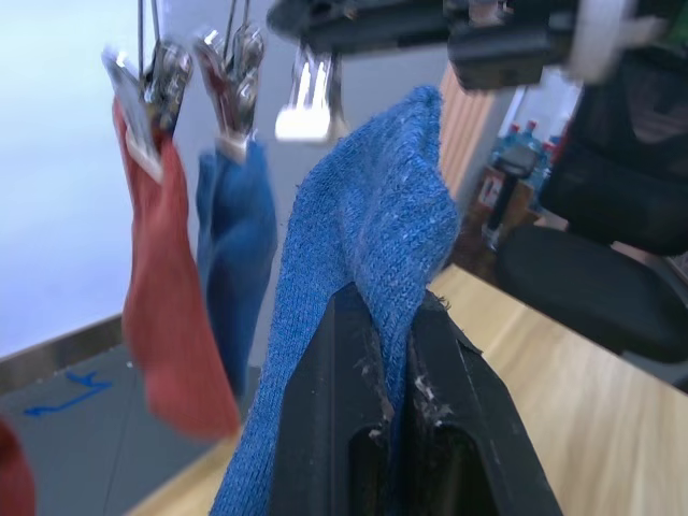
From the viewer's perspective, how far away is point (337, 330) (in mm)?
68

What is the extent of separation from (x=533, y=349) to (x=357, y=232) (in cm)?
39.6

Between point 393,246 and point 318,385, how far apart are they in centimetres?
2.7

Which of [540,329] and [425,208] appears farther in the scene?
[540,329]

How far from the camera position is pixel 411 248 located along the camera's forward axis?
7.3 cm

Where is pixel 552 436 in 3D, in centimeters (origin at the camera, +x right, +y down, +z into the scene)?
(16.9, 14.7, 33.2)

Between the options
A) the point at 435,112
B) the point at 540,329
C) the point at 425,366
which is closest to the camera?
the point at 425,366

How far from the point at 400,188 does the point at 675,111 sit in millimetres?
1373

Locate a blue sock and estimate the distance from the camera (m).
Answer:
(367, 246), 0.079 m

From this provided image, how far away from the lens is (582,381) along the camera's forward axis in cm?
39.9

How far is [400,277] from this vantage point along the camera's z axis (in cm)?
7.1

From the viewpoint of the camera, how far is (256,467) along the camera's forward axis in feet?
0.261

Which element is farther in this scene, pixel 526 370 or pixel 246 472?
pixel 526 370

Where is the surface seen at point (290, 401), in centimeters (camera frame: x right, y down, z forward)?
(-0.7, 2.2, 6.1)

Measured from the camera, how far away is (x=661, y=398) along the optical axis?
0.399 meters

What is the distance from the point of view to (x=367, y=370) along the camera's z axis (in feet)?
0.204

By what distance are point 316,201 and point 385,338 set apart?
0.173 ft

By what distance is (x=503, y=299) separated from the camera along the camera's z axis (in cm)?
49.3
